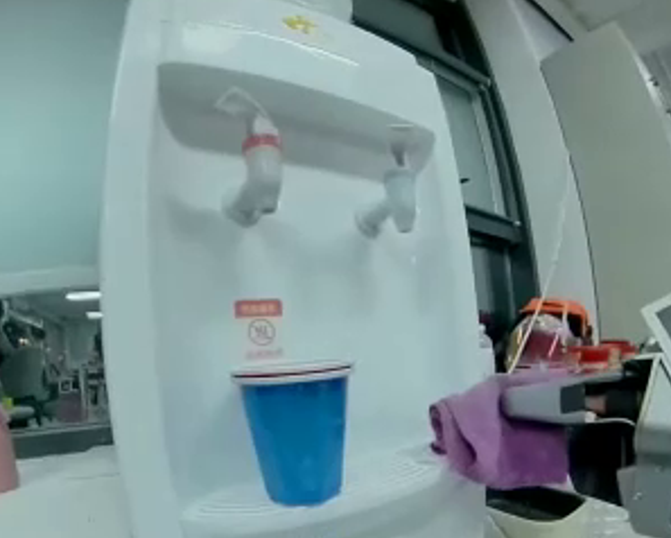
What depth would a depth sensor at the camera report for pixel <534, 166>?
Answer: 59.0 in.
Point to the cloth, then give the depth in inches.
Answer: <495, 432>, 9.4 in
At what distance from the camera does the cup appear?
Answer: 6.3 in.
